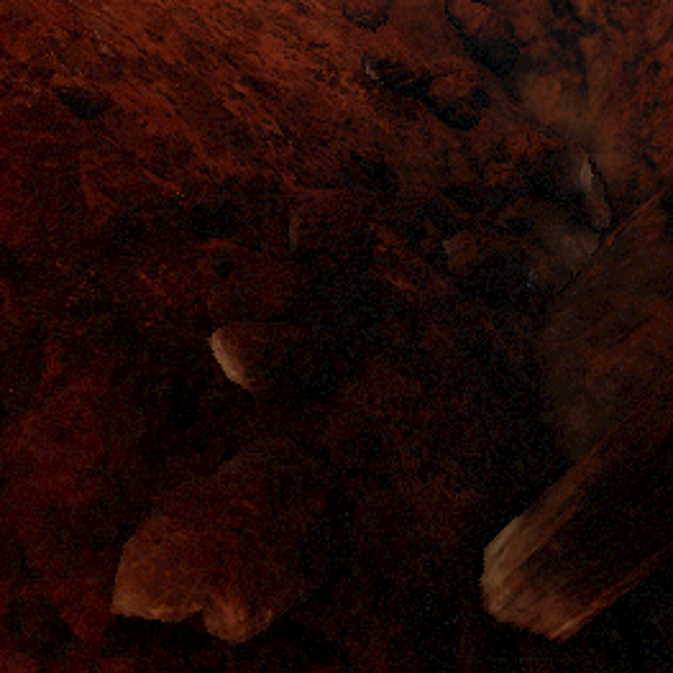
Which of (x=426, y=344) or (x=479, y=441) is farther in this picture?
(x=426, y=344)

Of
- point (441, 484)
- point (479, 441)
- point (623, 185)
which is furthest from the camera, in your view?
point (623, 185)

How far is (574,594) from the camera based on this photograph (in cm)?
169

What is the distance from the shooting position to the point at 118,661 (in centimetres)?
140

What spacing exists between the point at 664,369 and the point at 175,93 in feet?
5.19

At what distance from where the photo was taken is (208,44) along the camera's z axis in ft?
8.99

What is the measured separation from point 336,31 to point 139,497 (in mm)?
2610

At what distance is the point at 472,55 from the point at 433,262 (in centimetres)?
201

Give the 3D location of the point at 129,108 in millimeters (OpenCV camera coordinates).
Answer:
(-499, -574, 2127)

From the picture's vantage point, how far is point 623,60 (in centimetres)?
383

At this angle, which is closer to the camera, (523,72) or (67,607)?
(67,607)

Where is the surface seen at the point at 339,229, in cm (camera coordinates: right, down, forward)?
(2, -29, 222)

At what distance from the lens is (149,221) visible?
6.50ft

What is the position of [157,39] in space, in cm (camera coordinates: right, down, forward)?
(-50, -88, 248)

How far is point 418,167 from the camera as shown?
3099mm

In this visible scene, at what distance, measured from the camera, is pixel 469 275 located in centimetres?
270

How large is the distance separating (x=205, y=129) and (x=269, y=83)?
0.63 m

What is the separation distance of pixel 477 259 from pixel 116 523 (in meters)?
1.57

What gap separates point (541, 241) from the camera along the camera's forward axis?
3.20 metres

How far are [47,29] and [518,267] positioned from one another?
5.22ft

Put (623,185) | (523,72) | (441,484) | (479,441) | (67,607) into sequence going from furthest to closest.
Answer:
(523,72)
(623,185)
(479,441)
(441,484)
(67,607)

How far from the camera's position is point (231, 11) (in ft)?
10.5
